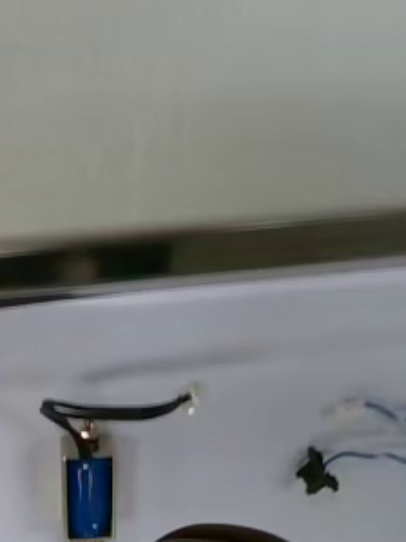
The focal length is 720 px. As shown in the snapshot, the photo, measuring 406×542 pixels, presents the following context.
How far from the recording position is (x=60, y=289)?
16.7 cm

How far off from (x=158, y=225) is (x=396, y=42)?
0.08 m

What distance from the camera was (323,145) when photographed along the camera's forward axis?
0.667 ft

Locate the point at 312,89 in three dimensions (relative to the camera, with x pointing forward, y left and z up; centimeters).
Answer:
(19.9, -2.9, 4.8)

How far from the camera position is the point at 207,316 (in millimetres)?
206

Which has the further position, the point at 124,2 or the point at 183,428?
the point at 183,428

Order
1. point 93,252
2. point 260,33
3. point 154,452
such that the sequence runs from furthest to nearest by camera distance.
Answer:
point 154,452, point 260,33, point 93,252

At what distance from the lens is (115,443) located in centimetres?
20.8

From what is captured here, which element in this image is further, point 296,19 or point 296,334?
point 296,334

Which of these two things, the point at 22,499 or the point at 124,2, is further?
the point at 22,499

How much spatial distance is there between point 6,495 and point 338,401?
0.11 meters

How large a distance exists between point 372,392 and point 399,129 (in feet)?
0.26

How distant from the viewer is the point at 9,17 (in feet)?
0.58

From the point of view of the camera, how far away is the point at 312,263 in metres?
0.18

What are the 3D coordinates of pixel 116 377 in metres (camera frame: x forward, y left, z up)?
(0.204, 0.025, -0.031)

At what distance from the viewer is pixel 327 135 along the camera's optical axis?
0.20 m

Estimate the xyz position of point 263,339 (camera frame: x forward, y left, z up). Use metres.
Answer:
(0.212, -0.018, -0.021)

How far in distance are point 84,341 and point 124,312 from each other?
14 mm

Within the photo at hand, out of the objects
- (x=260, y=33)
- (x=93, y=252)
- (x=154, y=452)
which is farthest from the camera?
(x=154, y=452)

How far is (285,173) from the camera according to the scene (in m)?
0.20

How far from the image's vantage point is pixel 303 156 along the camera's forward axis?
0.20m

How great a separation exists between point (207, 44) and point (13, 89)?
0.166ft

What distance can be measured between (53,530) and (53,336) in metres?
0.06
